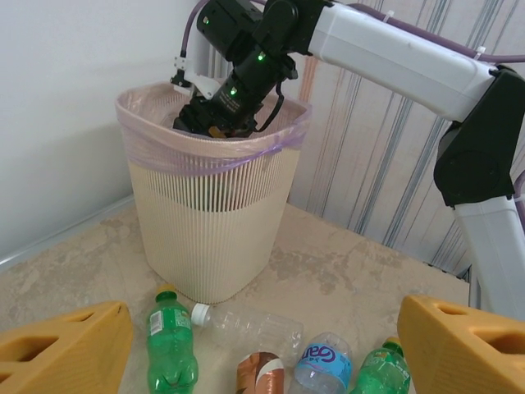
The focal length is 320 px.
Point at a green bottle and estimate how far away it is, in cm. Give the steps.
Pixel: (171, 345)
Edge pixels: (146, 343), (193, 341)
Span in the image = √((193 - 146)² + (343 - 341)²) = 47 px
Actual span ≈ 6.0 cm
Distance = focal length · actual span / span in the image = 320 · 6.0 / 47 = 40.9 cm
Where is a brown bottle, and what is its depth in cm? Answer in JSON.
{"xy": [258, 373], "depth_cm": 38.3}
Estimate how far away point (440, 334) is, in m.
0.07
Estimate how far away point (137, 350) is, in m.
0.45
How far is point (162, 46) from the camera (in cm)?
75.0
